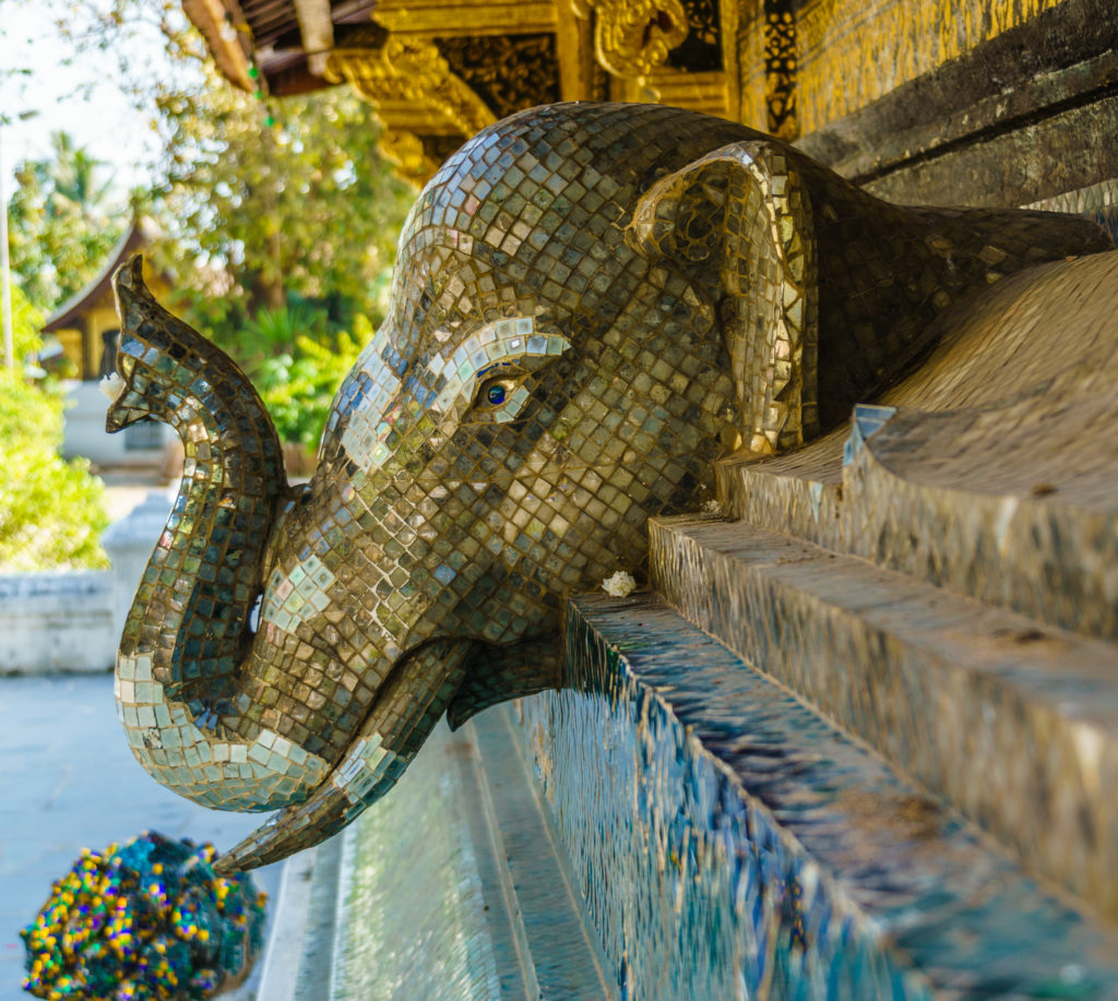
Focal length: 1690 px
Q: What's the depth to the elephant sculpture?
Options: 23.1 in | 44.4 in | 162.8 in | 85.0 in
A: 44.4 in
